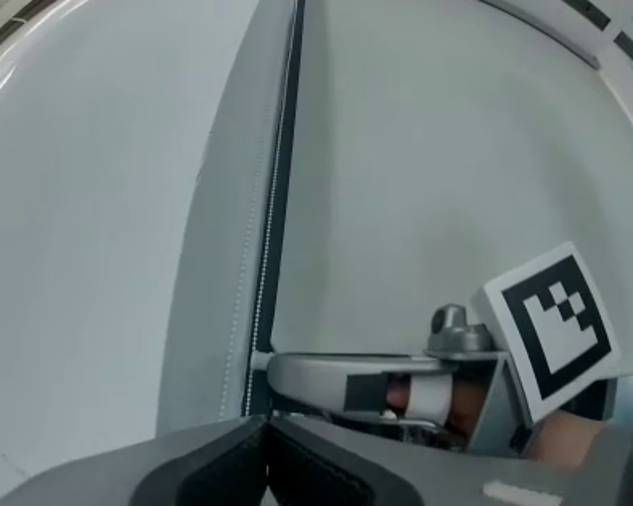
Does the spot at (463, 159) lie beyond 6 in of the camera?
Yes.
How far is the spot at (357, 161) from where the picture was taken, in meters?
Approx. 0.365 m.
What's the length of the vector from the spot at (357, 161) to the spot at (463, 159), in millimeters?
Approx. 180 mm.
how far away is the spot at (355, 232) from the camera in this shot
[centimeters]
Approx. 32.8 cm.
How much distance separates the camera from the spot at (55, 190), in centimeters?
Approx. 11.0 cm.
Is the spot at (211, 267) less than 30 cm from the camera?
Yes.
